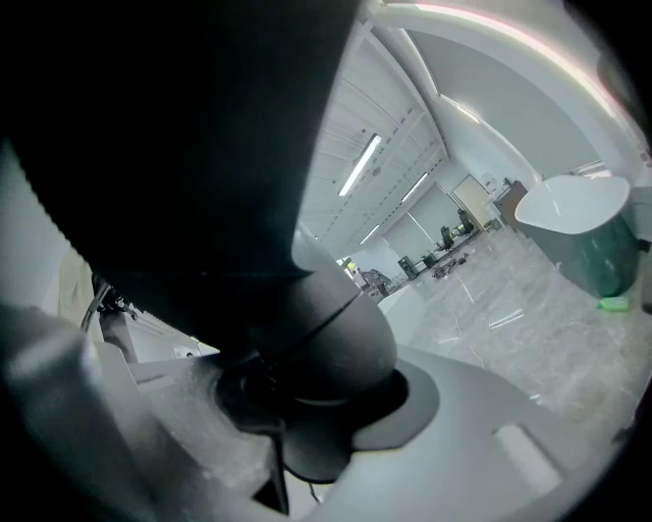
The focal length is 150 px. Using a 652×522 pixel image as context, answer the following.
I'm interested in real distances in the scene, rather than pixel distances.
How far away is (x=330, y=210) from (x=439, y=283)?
126.44 inches

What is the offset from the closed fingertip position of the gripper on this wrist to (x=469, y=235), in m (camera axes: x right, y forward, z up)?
(5.141, 4.219, 0.994)

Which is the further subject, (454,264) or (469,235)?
(469,235)

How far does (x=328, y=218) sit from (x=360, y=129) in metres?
2.154

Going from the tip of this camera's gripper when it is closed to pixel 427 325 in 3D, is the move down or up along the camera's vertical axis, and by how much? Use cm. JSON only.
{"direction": "down", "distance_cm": 90.5}

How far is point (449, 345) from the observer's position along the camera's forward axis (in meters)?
1.203

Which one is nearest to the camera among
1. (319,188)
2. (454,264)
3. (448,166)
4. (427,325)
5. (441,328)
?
(441,328)

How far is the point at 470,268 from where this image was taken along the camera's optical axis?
2513 mm

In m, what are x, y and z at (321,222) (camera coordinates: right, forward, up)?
(-0.143, 3.801, 0.967)

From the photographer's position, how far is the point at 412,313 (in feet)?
7.322

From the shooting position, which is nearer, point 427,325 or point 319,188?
point 427,325

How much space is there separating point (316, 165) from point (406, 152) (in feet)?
8.431

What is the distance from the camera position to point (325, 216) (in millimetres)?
3660

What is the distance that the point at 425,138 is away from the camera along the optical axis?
2854mm

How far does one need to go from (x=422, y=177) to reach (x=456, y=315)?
422.2cm

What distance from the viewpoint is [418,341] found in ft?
5.703

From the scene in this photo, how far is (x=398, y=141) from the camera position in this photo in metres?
2.356

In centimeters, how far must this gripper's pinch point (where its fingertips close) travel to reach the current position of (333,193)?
331.0

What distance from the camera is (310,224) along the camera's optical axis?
3590 millimetres

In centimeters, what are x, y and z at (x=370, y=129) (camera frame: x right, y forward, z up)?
(71.9, 204.0, 218.1)

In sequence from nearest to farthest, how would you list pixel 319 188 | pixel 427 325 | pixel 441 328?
pixel 441 328 < pixel 427 325 < pixel 319 188

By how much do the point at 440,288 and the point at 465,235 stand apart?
11.036 feet

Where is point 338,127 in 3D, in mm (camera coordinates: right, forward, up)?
(168, 1794, 1916)

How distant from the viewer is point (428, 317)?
84.70 inches

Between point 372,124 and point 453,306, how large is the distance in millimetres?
3115
